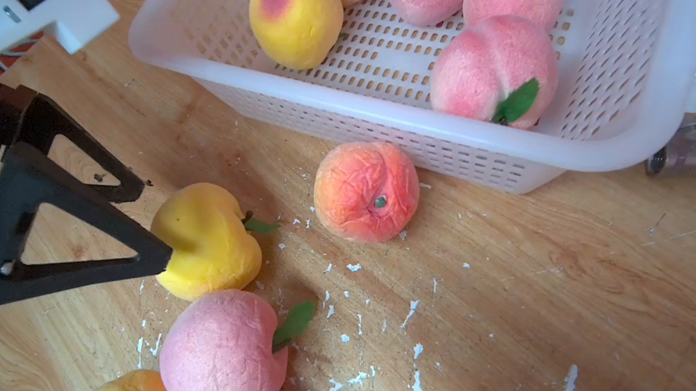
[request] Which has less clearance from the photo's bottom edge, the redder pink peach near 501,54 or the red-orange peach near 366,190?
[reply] the red-orange peach
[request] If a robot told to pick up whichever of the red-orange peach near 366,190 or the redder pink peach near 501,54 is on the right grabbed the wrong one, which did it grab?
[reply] the red-orange peach
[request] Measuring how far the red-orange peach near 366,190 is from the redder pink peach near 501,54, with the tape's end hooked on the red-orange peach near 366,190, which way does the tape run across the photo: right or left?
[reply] right
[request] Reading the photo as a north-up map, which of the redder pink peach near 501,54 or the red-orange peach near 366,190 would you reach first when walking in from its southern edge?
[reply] the red-orange peach
